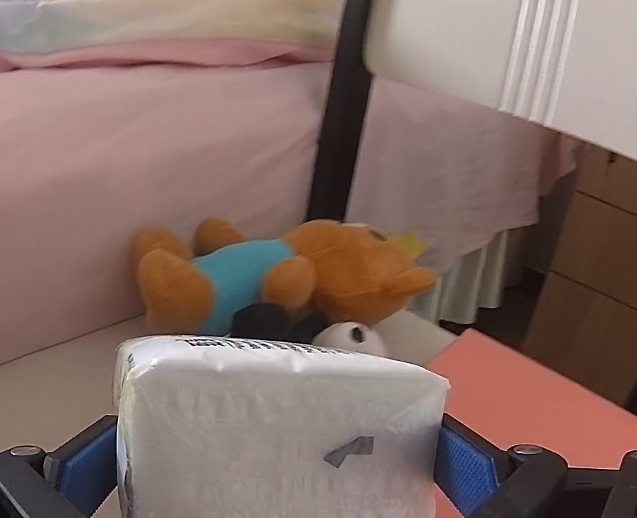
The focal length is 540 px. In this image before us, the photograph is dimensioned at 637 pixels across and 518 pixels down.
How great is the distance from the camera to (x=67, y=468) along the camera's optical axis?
0.086m

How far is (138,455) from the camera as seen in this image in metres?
0.096

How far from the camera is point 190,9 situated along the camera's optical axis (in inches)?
15.28

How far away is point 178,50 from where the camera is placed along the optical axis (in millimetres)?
390

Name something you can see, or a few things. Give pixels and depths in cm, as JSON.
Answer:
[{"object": "orange box", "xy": [600, 427], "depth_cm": 27.9}, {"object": "worktop", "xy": [10, 391], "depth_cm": 27.9}, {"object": "orange plush bear", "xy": [276, 283], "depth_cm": 29.8}]

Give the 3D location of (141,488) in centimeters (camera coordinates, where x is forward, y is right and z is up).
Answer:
(9.5, -3.5, -4.5)

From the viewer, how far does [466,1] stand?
348 millimetres

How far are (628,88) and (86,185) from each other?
34.7 cm

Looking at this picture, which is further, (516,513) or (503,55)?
(503,55)

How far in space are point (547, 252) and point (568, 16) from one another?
0.718m

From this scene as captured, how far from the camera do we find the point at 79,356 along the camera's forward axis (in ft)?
1.056

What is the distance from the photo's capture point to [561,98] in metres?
0.322

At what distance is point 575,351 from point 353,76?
25.16 inches

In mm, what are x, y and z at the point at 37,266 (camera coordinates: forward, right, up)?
(293, -170, -3)

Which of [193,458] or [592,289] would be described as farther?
[592,289]

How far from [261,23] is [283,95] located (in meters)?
0.065

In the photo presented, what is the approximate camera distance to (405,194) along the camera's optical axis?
22.79 inches
